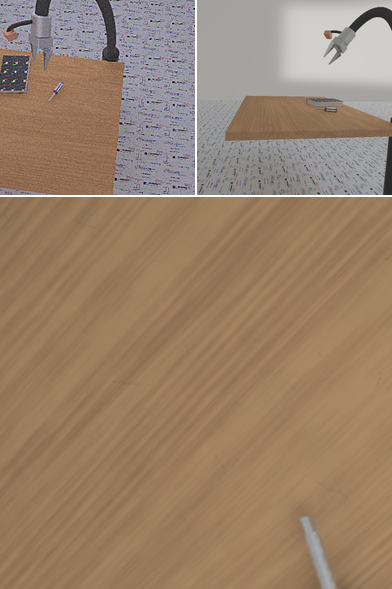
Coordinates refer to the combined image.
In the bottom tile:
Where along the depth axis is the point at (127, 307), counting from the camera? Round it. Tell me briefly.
It's 47 cm away.
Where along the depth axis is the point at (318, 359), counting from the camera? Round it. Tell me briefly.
It's 41 cm away.
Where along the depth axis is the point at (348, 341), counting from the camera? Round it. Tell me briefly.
It's 41 cm away.
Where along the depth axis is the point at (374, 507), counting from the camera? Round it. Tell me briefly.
It's 38 cm away.
